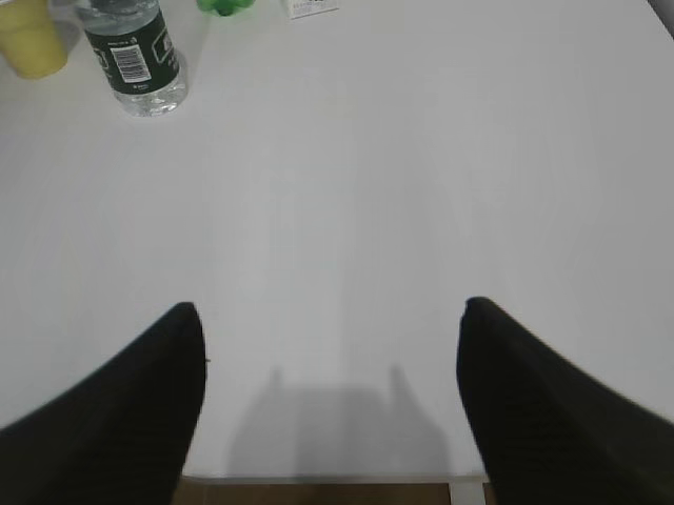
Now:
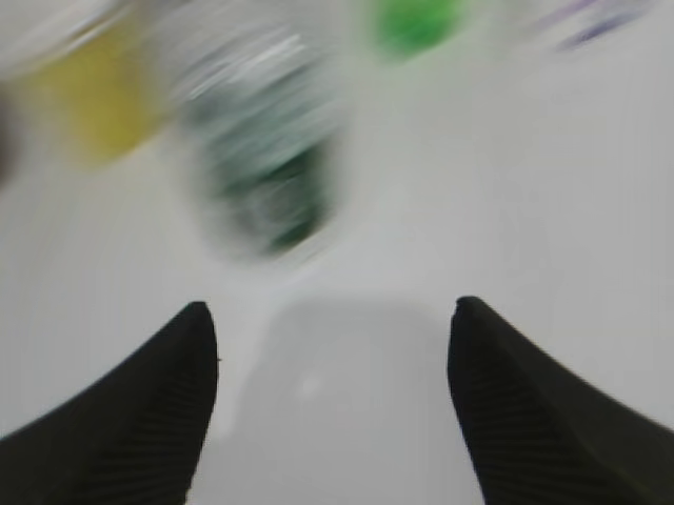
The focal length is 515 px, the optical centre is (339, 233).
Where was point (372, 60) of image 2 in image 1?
[221, 26]
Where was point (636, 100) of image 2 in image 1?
[353, 33]
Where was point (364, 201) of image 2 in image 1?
[212, 86]
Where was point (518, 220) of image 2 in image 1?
[288, 86]
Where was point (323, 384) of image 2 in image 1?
[187, 155]
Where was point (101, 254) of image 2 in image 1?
[74, 119]
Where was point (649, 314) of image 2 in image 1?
[341, 115]
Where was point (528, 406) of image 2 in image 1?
on the gripper
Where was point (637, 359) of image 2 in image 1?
[332, 131]
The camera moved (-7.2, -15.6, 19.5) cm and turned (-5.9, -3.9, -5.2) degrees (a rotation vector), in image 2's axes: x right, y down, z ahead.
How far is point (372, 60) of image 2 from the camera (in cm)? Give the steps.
In image 1: (221, 26)
Lens distortion: small
Without the rotation = (221, 26) rotated by (5.9, 3.9, 5.2) degrees = (275, -44)
Disparity in y = -44 - 60 = -104 px
Pixels from centre = -44 - 233 = -277 px
Depth = (focal length * move down - pixels from centre * move ahead) / disparity = (515 * (-15.6) - (-277) * 19.5) / (-104) = (-8034 - (-5401.5)) / (-104) = -2632.5 / (-104) = 25.3 cm
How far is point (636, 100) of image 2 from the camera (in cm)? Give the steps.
In image 1: (353, 33)
Lens distortion: small
Without the rotation = (353, 33) rotated by (5.9, 3.9, 5.2) degrees = (411, -28)
Disparity in x = 411 - 636 = -225 px
Pixels from centre = 411 - 339 = 72 px
Depth = (focal length * move right - pixels from centre * move ahead) / disparity = (515 * (-7.2) - 72 * 19.5) / (-225) = (-3708 - 1404) / (-225) = -5112 / (-225) = 22.7 cm
